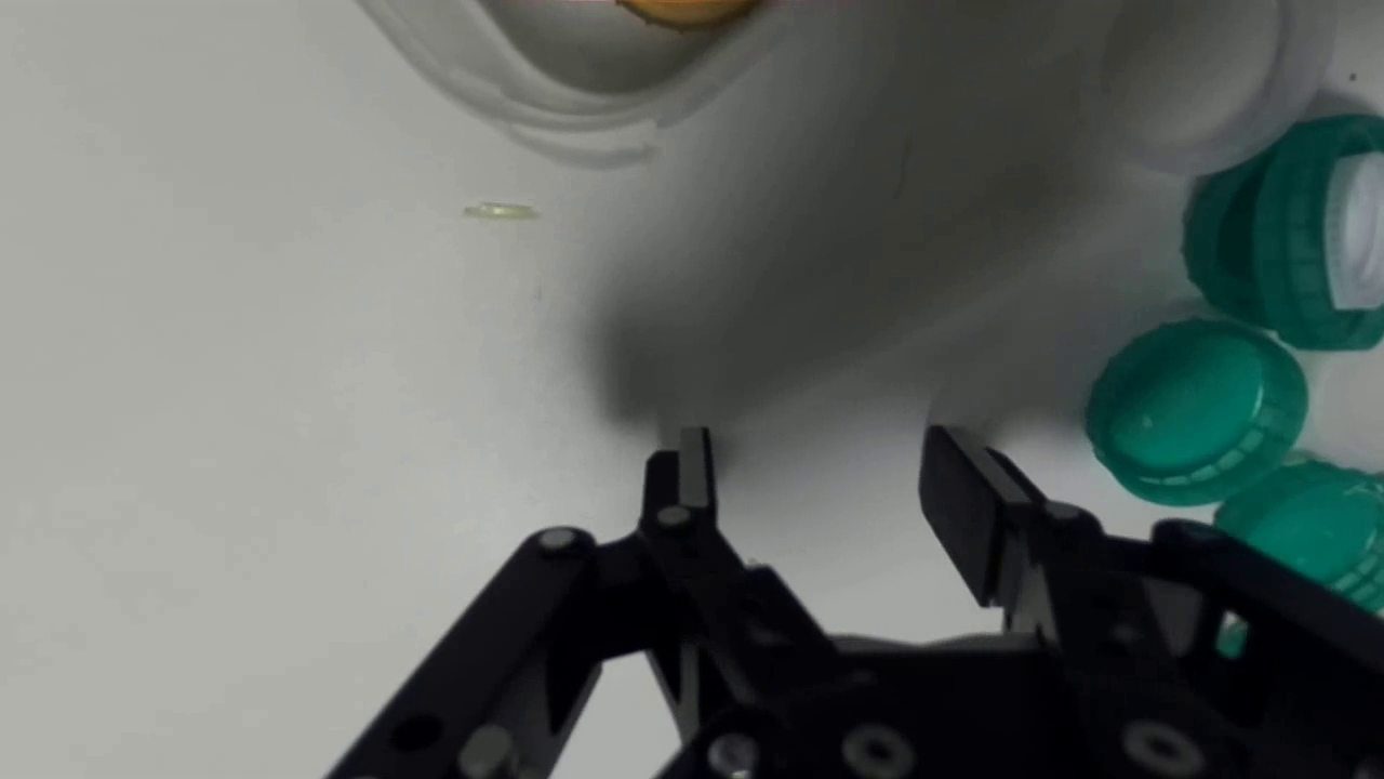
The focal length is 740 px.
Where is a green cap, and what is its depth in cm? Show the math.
Location: (1196, 412)
Edges: (1138, 337), (1254, 481)
Span in pixels = sqrt((1254 - 1138)^2 + (481 - 337)^2) = 185 px
True span ≈ 4.0 cm
Depth = focal length * true span / span in pixels = 740 * 4.0 / 185 = 16.0 cm
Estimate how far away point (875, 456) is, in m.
0.167
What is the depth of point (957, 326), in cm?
15.7
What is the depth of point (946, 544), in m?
0.152
